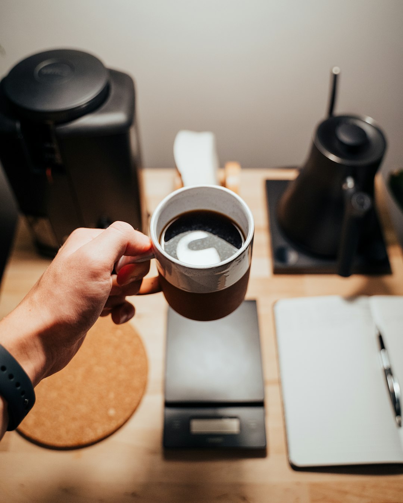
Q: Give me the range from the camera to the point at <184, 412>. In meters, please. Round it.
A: I'd estimate 0.68 m.
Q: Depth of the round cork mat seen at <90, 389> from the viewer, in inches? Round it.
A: I'd estimate 27 in.
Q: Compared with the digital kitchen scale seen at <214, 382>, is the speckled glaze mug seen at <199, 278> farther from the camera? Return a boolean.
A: false
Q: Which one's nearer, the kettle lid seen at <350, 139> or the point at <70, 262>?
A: The point at <70, 262> is nearer.
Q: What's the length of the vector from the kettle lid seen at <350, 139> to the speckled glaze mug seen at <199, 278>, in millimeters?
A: Estimated: 300 mm.
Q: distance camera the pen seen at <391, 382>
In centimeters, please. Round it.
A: Somewhere near 69 cm.
